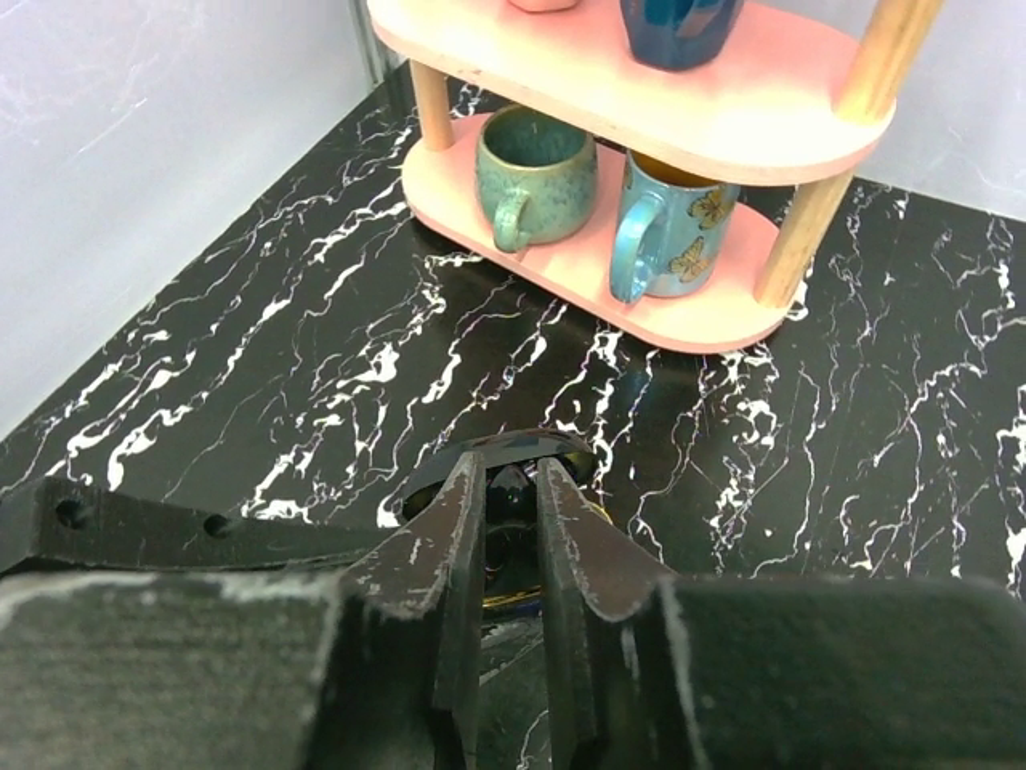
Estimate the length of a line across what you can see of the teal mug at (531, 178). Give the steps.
True span ~ 9.8 cm
Edges: (476, 178), (597, 178)
Span in the image = 597 - 476 = 121 px
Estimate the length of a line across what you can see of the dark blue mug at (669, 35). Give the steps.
True span ~ 6.0 cm
Edges: (629, 35), (727, 35)
Span in the image = 727 - 629 = 98 px
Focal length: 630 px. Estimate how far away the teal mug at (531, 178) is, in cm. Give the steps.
Distance = focal length * true span / span in the image = 630 * 9.8 / 121 = 51.0 cm
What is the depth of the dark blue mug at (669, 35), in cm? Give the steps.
Distance = focal length * true span / span in the image = 630 * 6.0 / 98 = 38.6 cm
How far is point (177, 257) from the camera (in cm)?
59.9
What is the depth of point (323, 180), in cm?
65.5
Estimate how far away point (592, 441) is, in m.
0.479
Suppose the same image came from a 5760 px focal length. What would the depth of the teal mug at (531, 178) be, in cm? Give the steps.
Distance = focal length * true span / span in the image = 5760 * 9.8 / 121 = 466.5 cm
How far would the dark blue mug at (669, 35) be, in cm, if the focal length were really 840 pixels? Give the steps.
Distance = focal length * true span / span in the image = 840 * 6.0 / 98 = 51.4 cm
